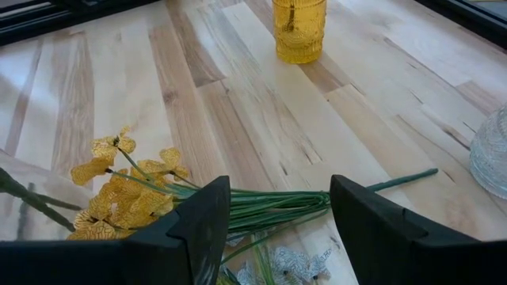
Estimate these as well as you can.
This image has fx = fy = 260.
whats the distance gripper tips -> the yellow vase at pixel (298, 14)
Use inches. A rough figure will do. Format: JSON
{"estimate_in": 10}
